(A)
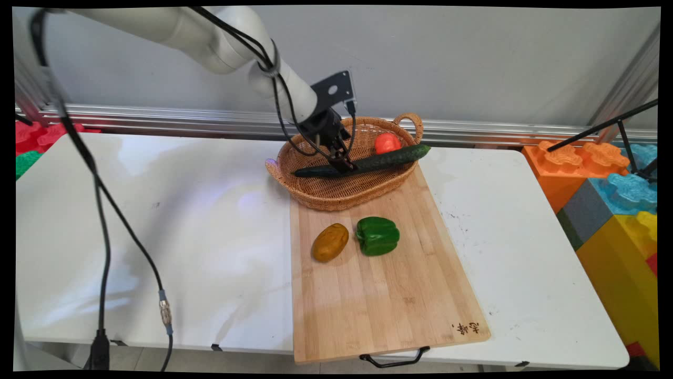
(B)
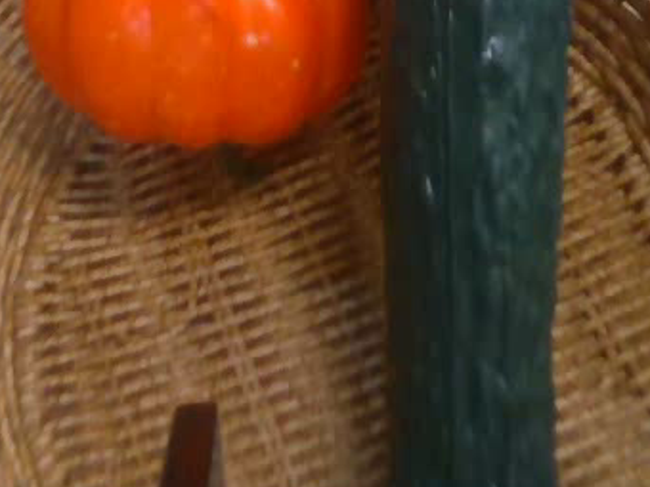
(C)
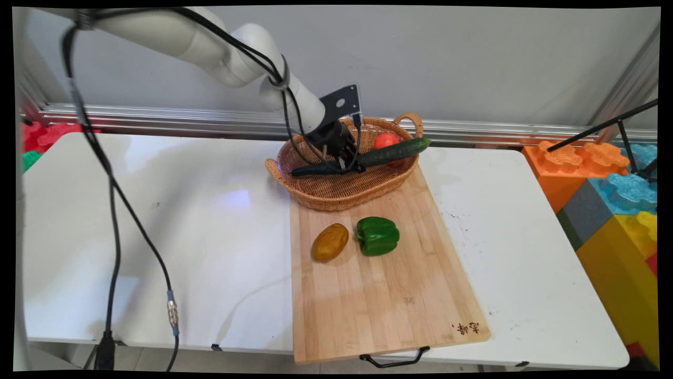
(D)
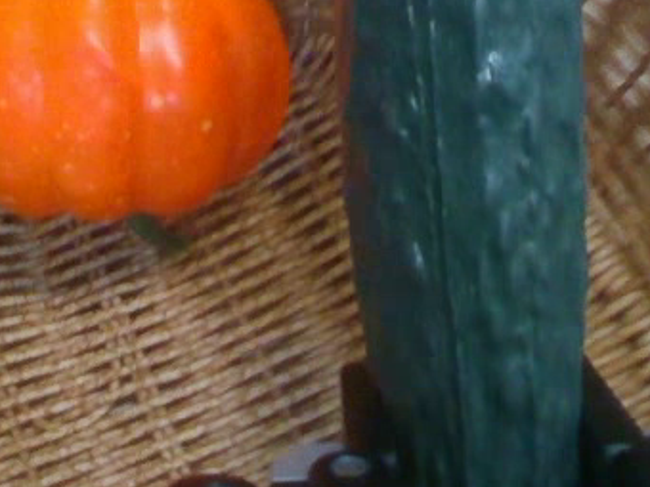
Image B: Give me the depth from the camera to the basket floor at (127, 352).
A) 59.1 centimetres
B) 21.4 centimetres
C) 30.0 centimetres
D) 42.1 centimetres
C

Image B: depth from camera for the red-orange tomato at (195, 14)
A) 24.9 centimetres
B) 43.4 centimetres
A

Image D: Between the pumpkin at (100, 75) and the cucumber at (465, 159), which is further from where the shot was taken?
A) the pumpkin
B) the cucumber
A

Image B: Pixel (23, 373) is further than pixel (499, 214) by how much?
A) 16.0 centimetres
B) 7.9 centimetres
B

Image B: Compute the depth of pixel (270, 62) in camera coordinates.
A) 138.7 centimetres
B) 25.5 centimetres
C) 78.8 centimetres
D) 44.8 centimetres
B

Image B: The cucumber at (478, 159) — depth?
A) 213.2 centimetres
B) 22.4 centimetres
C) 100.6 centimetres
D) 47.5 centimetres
B

